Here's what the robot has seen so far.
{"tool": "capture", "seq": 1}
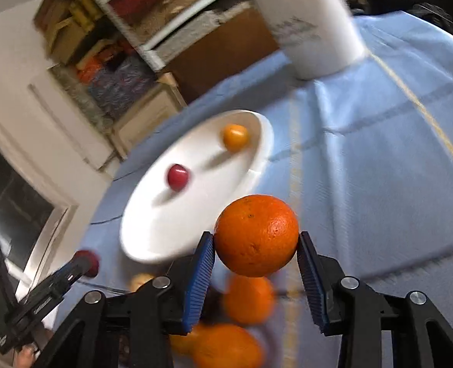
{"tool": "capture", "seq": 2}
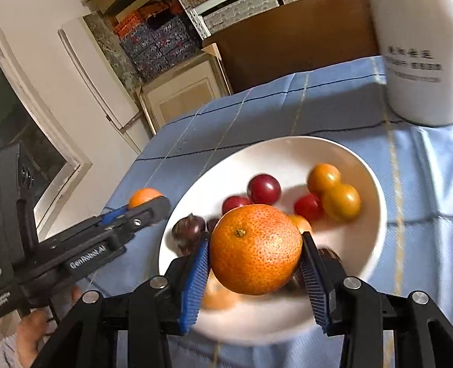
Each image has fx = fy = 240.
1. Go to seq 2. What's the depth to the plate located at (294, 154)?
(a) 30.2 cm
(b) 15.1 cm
a
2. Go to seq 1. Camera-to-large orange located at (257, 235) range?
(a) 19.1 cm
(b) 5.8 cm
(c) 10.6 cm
c
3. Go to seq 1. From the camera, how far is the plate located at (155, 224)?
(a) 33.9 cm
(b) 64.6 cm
a
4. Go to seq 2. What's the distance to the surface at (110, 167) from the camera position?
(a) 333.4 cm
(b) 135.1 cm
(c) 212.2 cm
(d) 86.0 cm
b
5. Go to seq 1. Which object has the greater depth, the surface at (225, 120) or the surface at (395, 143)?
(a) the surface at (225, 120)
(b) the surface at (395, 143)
a
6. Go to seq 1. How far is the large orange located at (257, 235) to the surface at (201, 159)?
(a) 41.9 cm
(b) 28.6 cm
b
